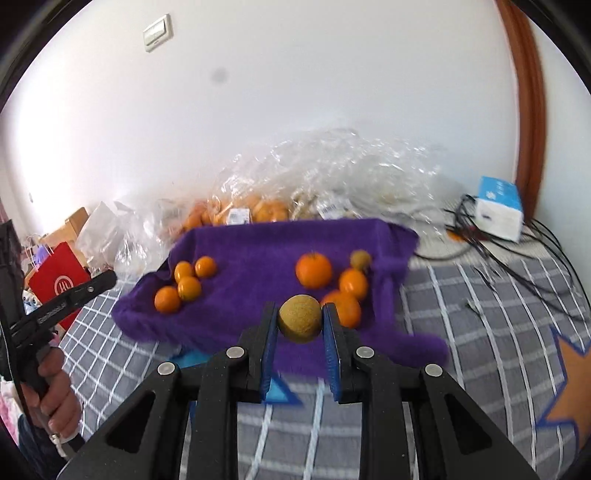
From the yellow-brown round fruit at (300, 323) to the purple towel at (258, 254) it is 24.7 centimeters.
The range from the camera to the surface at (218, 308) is 26.8 centimeters.
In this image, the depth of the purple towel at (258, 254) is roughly 34.3 centimeters.
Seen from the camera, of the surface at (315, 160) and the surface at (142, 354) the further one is the surface at (315, 160).
